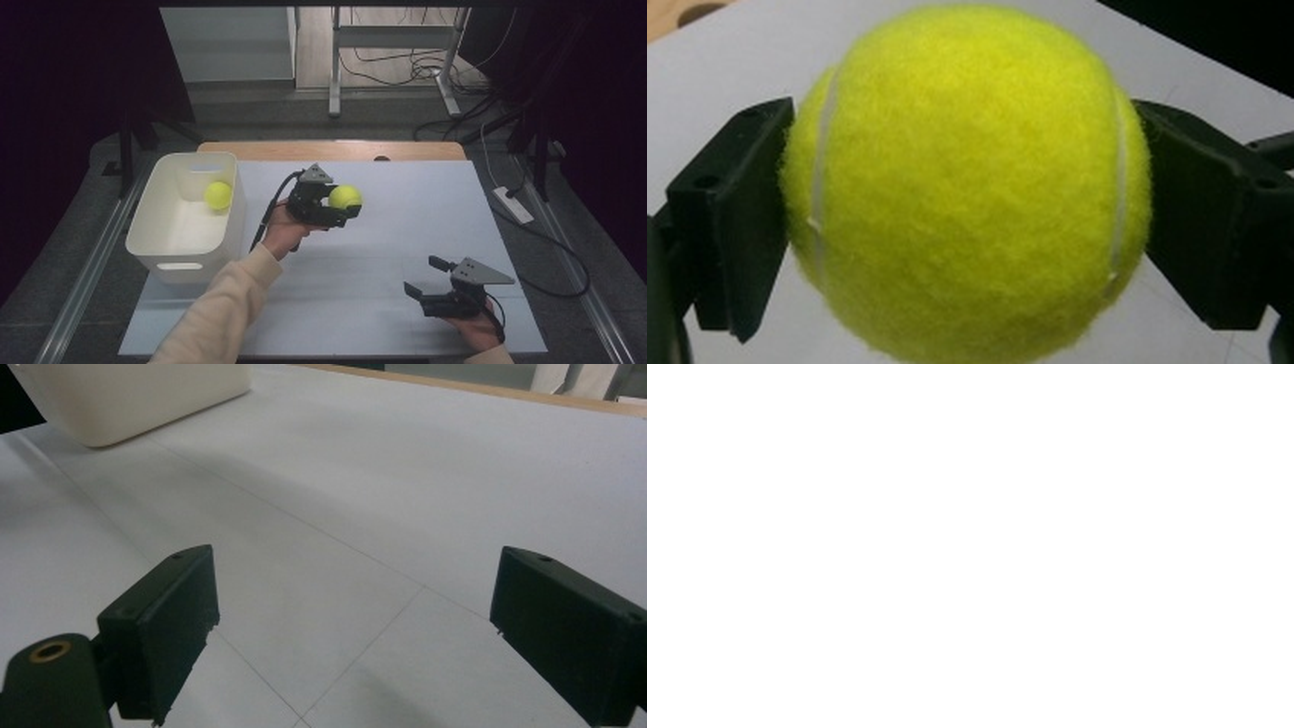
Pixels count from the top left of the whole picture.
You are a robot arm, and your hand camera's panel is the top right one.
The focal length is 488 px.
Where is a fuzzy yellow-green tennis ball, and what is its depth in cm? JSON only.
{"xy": [962, 180], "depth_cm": 7.2}
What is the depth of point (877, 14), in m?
0.386
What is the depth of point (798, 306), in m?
0.234
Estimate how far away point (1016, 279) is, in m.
0.074
